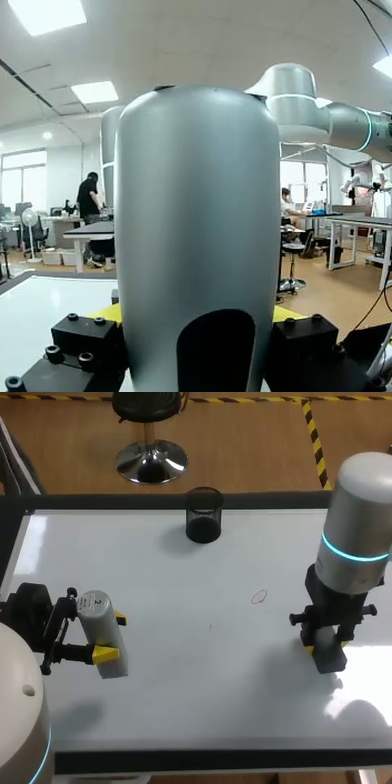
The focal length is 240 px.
When you look at this photo, can you tell me which of the two, the spot at pixel (x=315, y=73) or the silver cylindrical probe at (x=197, y=281), is positioned farther away from the camera that took it? The spot at pixel (x=315, y=73).
Where along the depth axis is the spot at pixel (x=21, y=175), counting from the camera? 4.79 meters.
how about the spot at pixel (x=372, y=151), is it farther than 0.3 meters from the camera
Reply YES or NO. YES.
At what distance from the camera does the spot at pixel (x=148, y=55) appear? 2.27 meters.
Checking: how far is the spot at pixel (x=172, y=95) from my camera right now? 0.07 meters.
Estimate the real-world distance between the spot at pixel (x=21, y=175) and the silver cylindrical probe at (x=197, y=281). 6.52 meters.
7 meters: is the spot at pixel (x=304, y=182) farther than that from the camera? Reply YES or NO. NO.
